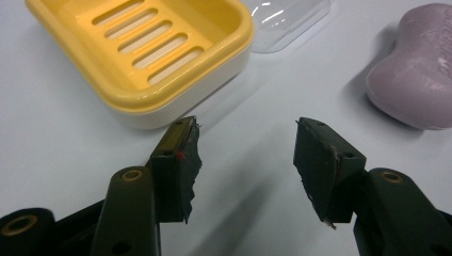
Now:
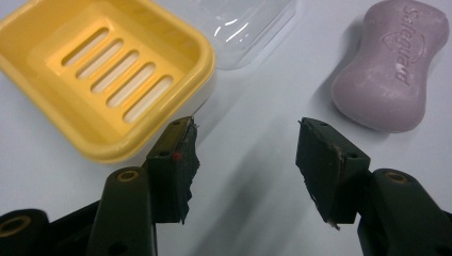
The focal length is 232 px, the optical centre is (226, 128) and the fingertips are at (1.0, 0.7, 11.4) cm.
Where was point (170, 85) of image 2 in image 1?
[199, 55]
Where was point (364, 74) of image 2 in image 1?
[405, 64]
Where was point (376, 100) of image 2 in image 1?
[417, 91]
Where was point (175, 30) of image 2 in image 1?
[216, 1]
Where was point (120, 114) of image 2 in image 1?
[146, 77]
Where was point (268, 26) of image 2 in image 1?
[303, 16]
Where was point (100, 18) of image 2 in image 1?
out of view
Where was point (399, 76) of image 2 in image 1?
[441, 69]
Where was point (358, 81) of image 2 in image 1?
[399, 70]
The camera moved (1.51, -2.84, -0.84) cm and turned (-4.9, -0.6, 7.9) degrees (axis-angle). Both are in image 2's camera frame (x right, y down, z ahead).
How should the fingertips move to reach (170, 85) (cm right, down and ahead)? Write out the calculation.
In image 1: (199, 55)
Lens distortion: small
Without the rotation = (199, 55) rotated by (4.9, 0.6, -7.9) degrees = (189, 37)
Disparity in y = 37 - 85 = -48 px
Pixels from centre = 37 - 128 = -91 px
Depth = (focal length * move down - pixels from centre * move ahead) / disparity = (232 * (-2.84) - (-91) * (-0.84)) / (-48) = (-658.88 - 76.44) / (-48) = -735.32 / (-48) = 15.3 cm
Right of the camera = (x - centre x) * depth / focal length = (170 - 226) * 15.3 / 232 = -3.7 cm
Down from the camera = (y - centre y) * depth / focal length = (85 - 128) * 15.3 / 232 = -2.8 cm
From the fingertips = (right, down, depth) - fingertips = (-3.7, -2.8, 15.3) - (1.0, 0.7, 11.4) = (-4.7, -3.5, 3.9) cm
Is that point where the fingertips would close? no
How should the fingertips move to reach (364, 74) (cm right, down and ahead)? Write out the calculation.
In image 1: (405, 64)
Lens distortion: small
Without the rotation = (405, 64) rotated by (4.9, 0.6, -7.9) degrees = (403, 16)
Disparity in y = 16 - 74 = -58 px
Pixels from centre = 16 - 128 = -112 px
Depth = (focal length * move down - pixels from centre * move ahead) / disparity = (232 * (-2.84) - (-112) * (-0.84)) / (-58) = (-658.88 - 94.08) / (-58) = -752.96 / (-58) = 13.0 cm
Right of the camera = (x - centre x) * depth / focal length = (364 - 226) * 13.0 / 232 = 7.7 cm
Down from the camera = (y - centre y) * depth / focal length = (74 - 128) * 13.0 / 232 = -3.0 cm
From the fingertips = (right, down, depth) - fingertips = (7.7, -3.0, 13.0) - (1.0, 0.7, 11.4) = (6.7, -3.7, 1.6) cm
Is that point where the fingertips would close? no
